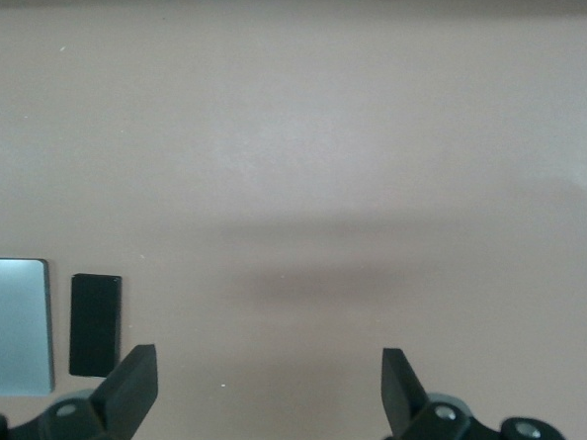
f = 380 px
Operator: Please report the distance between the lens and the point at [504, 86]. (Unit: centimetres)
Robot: approximately 54.4 cm
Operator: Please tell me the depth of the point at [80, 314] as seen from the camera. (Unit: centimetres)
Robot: approximately 57.5 cm
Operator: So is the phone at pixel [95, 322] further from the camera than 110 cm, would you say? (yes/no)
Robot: no
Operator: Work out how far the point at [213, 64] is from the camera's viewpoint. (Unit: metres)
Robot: approximately 0.545 m
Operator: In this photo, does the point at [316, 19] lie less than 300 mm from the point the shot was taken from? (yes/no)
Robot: no
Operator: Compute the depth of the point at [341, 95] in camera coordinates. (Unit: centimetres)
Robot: approximately 54.7 cm
